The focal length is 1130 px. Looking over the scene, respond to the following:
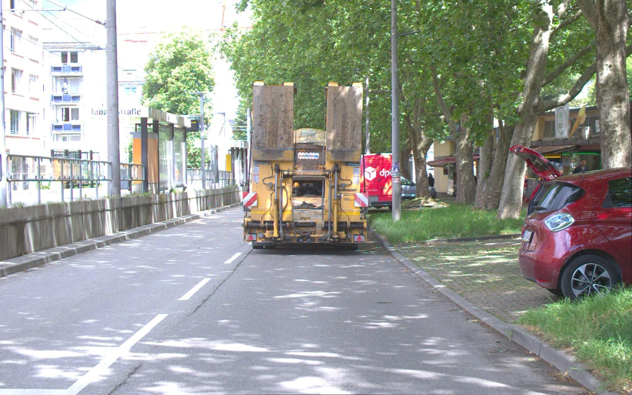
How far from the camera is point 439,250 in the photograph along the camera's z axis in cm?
2404

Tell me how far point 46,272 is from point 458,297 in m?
7.00

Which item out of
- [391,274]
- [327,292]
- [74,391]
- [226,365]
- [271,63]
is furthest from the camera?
[271,63]

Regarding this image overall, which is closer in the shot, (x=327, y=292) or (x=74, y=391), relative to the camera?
(x=74, y=391)

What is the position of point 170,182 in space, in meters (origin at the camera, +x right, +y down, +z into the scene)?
(-4.65, -0.34, 36.52)

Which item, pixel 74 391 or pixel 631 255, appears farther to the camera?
pixel 631 255

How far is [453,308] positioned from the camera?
1369 centimetres

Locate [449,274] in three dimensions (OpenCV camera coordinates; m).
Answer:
(2.18, 1.30, 18.19)

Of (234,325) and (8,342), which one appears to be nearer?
(8,342)

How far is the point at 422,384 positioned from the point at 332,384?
27.2 inches

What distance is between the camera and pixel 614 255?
12.7 m

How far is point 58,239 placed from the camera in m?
21.5

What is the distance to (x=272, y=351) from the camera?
10.3 m

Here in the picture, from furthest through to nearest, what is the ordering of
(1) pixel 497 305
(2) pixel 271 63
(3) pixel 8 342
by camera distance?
(2) pixel 271 63
(1) pixel 497 305
(3) pixel 8 342

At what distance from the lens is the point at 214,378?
350 inches

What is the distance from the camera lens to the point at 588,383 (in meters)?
8.61

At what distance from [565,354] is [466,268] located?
32.6ft

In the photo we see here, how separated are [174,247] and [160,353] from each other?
48.8 ft

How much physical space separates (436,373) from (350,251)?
49.7 ft

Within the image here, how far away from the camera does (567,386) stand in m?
8.68

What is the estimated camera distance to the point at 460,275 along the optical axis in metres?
18.1

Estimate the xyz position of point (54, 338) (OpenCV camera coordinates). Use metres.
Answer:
(-2.53, 1.40, 10.98)

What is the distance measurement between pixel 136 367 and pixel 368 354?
2199 mm
